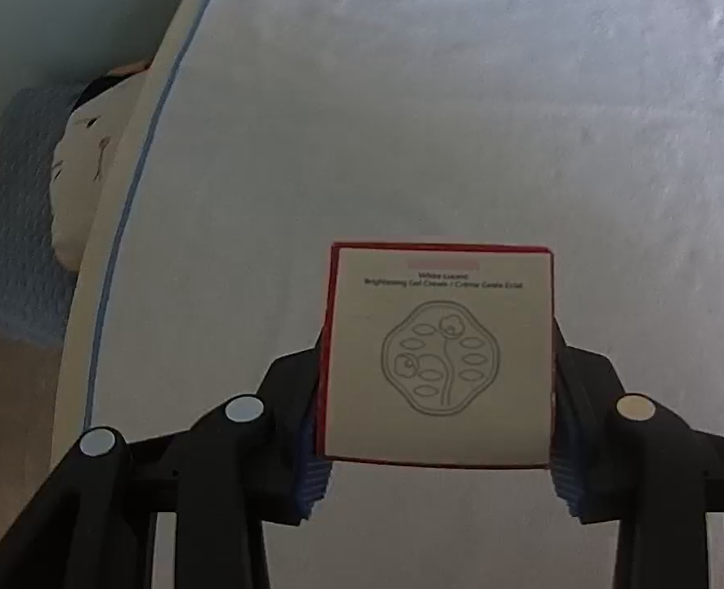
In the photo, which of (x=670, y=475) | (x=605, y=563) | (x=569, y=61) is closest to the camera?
(x=670, y=475)

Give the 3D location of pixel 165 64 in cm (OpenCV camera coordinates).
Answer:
(-14.7, -15.6, 31.3)

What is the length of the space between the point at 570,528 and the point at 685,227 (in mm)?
148

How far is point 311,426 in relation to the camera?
9.1cm

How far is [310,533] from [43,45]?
3.301ft

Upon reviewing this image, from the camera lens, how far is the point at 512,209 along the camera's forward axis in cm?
22.8

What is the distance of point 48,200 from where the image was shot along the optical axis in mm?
664

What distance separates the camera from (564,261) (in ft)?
0.70

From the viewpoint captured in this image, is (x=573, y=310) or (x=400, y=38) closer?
(x=573, y=310)

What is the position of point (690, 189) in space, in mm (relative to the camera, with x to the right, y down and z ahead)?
(159, -47, 202)

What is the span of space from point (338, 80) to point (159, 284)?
0.16m

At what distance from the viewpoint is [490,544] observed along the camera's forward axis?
191 millimetres

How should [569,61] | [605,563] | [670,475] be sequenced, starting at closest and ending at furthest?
[670,475] → [605,563] → [569,61]

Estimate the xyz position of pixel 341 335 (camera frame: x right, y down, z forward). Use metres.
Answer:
(-0.004, 0.008, 0.093)

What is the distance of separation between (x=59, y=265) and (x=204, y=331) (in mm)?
515

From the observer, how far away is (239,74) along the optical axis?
0.971 feet

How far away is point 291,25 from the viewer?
301 mm

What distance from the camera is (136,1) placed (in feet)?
2.13

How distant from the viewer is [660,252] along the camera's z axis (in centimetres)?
20.1

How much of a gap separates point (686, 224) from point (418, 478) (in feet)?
0.56

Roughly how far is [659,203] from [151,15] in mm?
795

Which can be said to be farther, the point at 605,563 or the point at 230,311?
the point at 230,311

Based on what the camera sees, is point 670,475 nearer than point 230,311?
Yes
